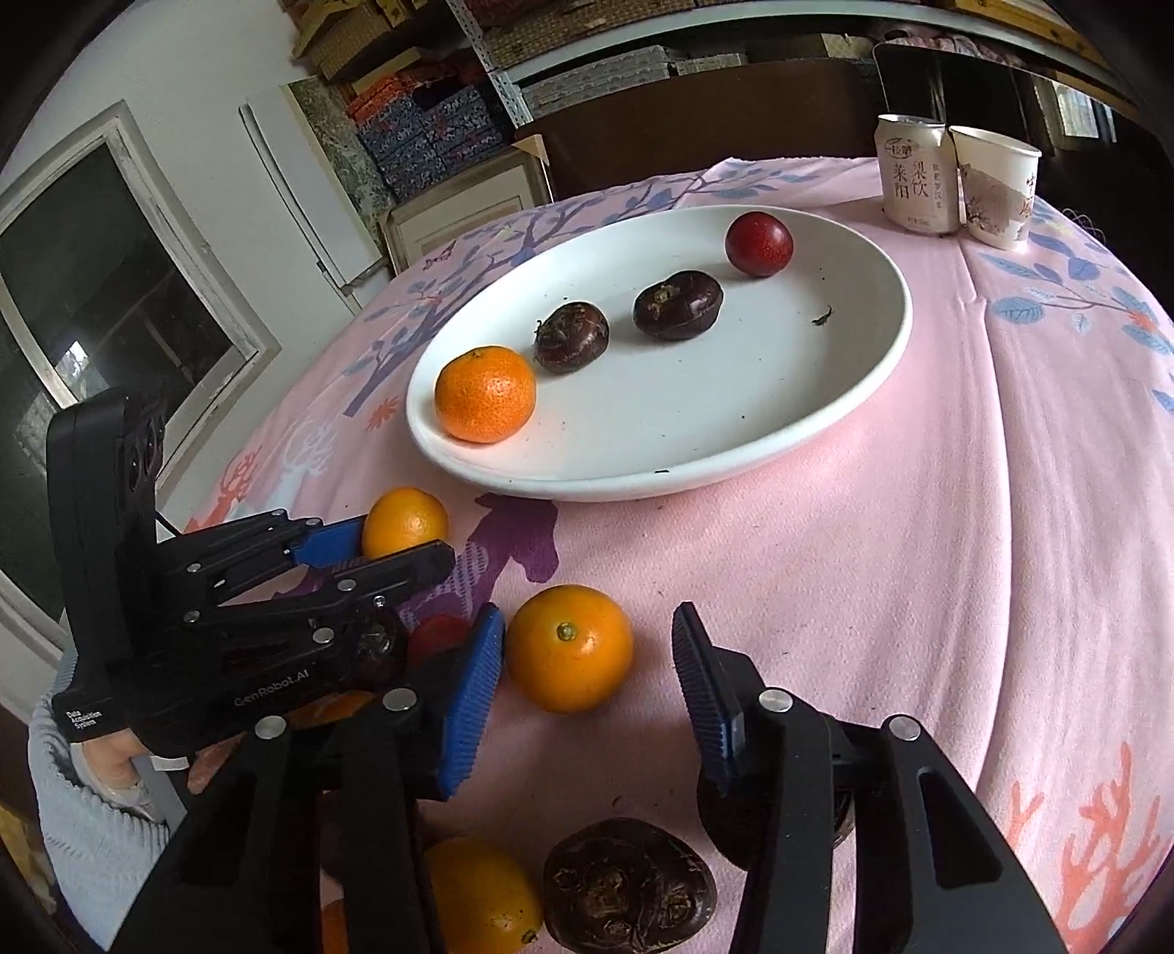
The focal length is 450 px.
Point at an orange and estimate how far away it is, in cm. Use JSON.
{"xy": [569, 641], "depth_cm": 10.8}
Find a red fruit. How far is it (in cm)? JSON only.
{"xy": [760, 246], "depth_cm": 20.6}
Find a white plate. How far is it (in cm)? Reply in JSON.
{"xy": [654, 419], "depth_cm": 18.3}
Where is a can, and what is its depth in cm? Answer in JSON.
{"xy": [919, 194], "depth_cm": 19.6}
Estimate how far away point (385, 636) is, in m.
0.142
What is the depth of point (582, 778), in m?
0.113
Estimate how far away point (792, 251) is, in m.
0.209
